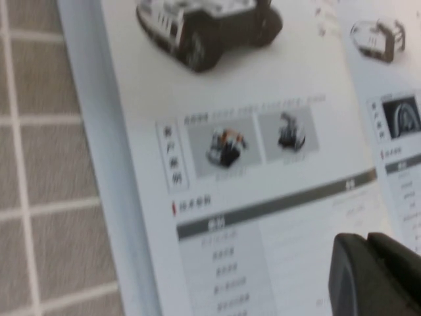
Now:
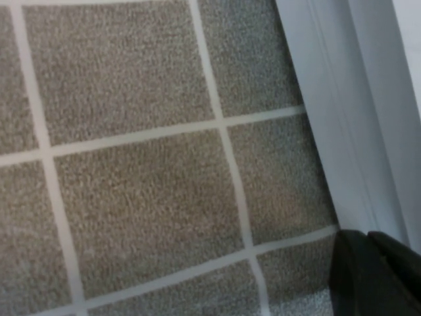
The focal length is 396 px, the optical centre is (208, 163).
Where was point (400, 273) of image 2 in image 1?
on the gripper
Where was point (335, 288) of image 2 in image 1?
on the gripper
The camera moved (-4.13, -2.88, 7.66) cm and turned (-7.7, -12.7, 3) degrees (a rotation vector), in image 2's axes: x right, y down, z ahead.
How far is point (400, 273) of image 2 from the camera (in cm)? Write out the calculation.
Same point in image 1: it moves with the camera, so can't triangulate
Depth by eye ≈ 9.0 cm
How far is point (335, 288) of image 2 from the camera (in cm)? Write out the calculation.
Same point in image 1: it moves with the camera, so can't triangulate
Depth by eye ≈ 11.0 cm
